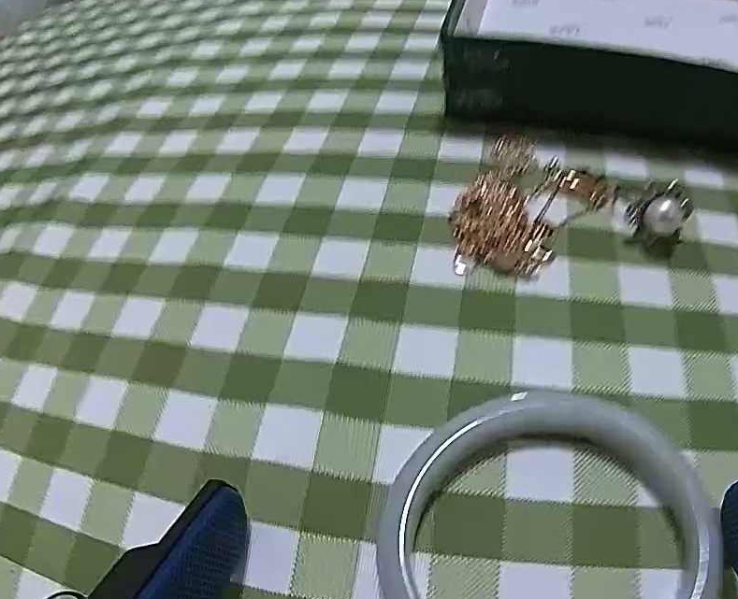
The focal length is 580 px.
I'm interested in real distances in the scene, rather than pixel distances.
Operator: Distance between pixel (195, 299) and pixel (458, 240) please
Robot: About 7.8 centimetres, straight-line.
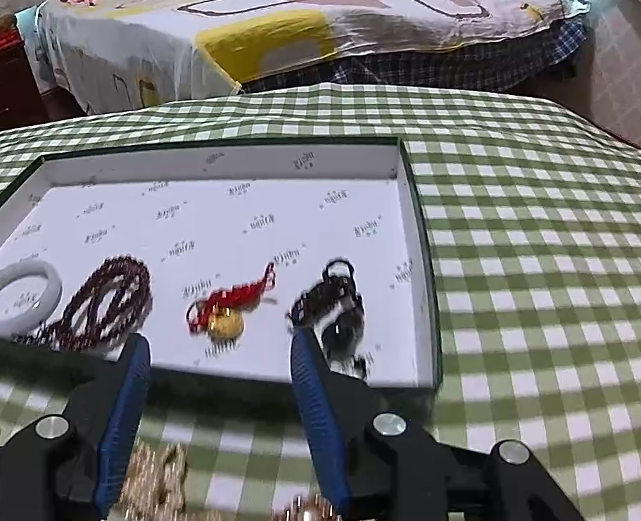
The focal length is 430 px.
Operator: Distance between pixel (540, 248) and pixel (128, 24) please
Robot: About 76.2 centimetres, straight-line.
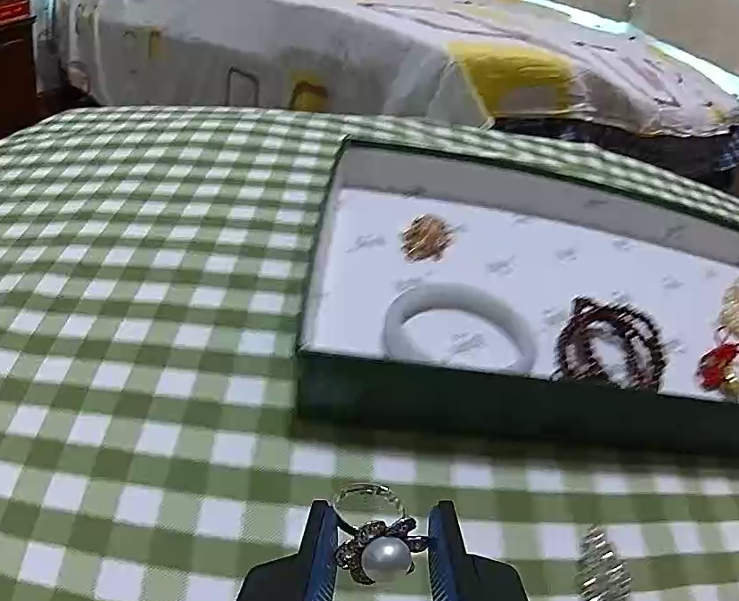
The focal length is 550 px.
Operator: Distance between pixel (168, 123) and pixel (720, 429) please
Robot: About 44.9 centimetres, straight-line.
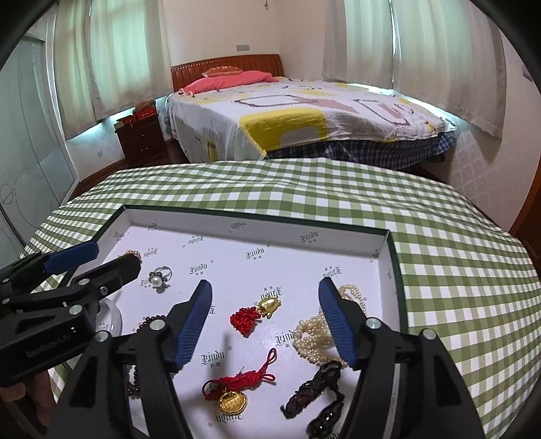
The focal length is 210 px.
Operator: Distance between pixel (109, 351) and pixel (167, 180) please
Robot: About 35.0 centimetres, straight-line.
